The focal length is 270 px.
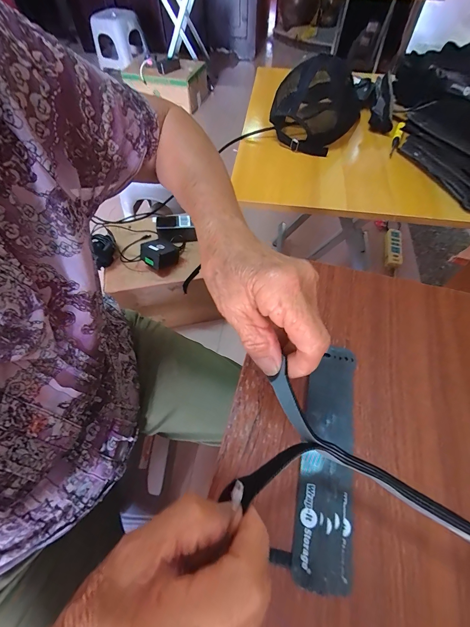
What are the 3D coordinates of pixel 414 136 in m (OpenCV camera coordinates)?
(0.357, -0.353, 0.546)

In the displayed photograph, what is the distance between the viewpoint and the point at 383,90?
2.097 ft

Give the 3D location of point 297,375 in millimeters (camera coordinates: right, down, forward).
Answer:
(41, 41, 182)

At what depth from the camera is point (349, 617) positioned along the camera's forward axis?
0.198 metres

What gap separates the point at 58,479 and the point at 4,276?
0.635ft

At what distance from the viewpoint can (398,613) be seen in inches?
7.84

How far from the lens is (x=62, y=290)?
0.224 m

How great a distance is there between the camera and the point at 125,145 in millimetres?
242

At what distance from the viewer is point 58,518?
0.284 metres

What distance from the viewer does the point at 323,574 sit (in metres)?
0.207

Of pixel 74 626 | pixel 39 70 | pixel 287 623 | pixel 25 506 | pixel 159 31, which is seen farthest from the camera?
pixel 159 31

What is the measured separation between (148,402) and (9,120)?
31.9cm

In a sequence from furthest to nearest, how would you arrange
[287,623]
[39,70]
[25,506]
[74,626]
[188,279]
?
[188,279] > [25,506] > [287,623] > [39,70] > [74,626]

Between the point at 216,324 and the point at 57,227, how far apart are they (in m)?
0.706

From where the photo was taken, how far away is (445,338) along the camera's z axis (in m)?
0.317

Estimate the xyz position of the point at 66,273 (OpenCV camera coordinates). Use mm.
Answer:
(-135, -32, 219)

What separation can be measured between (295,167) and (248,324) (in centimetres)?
54.0

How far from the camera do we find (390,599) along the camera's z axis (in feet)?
0.665

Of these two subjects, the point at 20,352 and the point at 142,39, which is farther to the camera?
the point at 142,39

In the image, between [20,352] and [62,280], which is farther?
[62,280]

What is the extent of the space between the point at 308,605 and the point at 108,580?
0.164 metres

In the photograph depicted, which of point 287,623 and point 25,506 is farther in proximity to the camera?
point 25,506

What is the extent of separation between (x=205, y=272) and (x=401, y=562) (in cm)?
26.9
